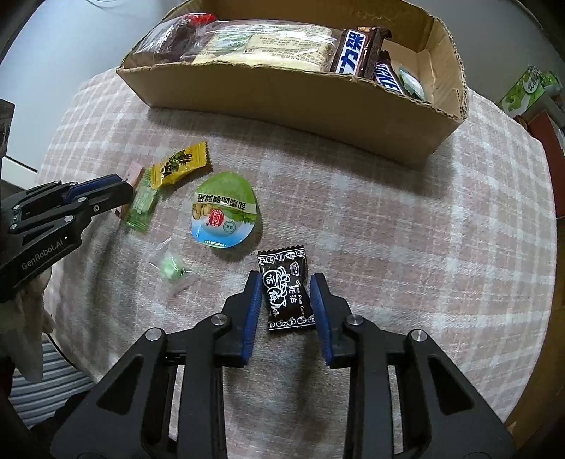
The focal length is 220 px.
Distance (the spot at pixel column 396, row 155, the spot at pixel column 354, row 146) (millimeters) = 30
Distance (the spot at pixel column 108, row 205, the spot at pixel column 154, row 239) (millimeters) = 46
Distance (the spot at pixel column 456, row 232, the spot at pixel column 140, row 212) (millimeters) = 236
